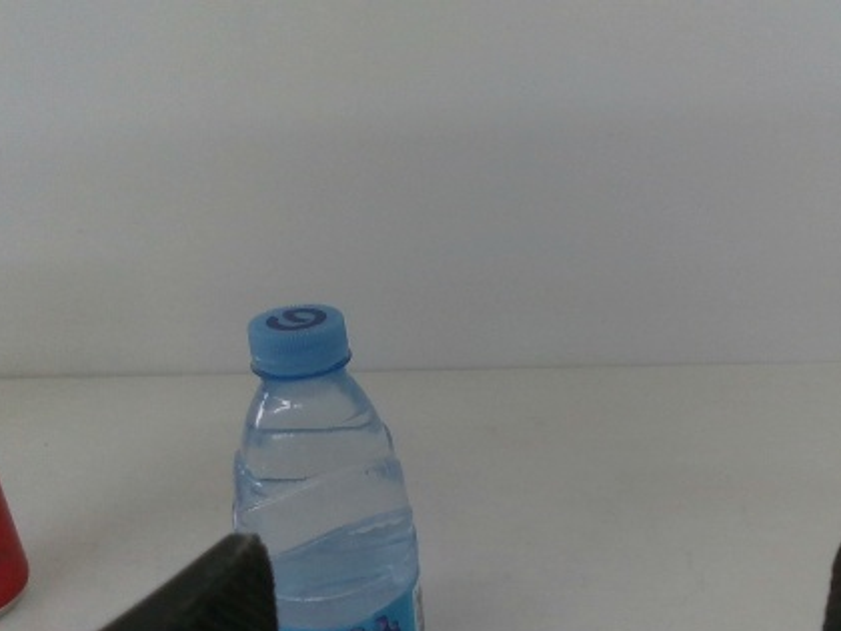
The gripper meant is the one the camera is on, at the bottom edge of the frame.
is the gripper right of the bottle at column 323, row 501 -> yes
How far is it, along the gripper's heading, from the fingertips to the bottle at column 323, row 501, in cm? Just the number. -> 17.2
